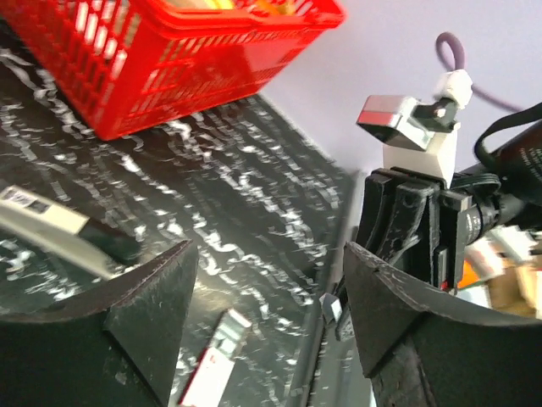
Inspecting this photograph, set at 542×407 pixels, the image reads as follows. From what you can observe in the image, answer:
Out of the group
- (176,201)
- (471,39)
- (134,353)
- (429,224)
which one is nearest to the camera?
(134,353)

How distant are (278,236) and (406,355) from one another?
504mm

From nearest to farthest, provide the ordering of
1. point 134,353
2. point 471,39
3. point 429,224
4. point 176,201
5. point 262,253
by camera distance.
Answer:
point 134,353, point 429,224, point 176,201, point 262,253, point 471,39

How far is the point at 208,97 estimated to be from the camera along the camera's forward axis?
547 millimetres

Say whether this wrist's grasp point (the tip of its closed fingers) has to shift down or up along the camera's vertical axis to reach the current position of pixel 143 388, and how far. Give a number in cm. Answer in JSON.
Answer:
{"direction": "down", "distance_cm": 3.1}

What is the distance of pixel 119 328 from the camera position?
0.076 meters

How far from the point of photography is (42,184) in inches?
14.89

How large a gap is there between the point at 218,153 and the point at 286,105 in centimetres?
29.3

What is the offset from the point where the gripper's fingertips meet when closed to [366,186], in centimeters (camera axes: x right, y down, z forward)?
(7.7, -3.5, 11.3)

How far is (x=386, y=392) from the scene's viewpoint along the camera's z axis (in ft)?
0.308

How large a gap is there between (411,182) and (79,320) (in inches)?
8.95

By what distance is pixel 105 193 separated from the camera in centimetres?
42.1

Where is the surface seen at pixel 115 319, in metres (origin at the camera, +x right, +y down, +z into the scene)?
(-0.035, 0.025, 0.074)

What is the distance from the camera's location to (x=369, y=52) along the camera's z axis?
69.6cm

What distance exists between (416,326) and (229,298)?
0.412m

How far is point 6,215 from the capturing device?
1.078ft

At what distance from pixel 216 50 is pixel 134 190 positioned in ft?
0.696

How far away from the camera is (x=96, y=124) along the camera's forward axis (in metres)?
0.425

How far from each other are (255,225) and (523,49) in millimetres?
604

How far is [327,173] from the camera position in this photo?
781 mm

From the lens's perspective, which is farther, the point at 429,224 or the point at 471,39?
the point at 471,39

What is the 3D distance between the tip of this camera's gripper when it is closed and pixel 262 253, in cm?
39.4

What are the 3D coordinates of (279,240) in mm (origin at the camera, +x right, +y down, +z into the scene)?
(12, 59, 578)

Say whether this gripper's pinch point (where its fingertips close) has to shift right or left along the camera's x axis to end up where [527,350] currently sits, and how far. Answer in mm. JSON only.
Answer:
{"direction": "right", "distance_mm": 38}

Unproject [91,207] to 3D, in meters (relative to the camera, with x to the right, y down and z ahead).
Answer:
(-0.222, 0.001, 0.402)

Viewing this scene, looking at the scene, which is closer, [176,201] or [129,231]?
[129,231]

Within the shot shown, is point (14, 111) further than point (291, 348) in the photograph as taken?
No
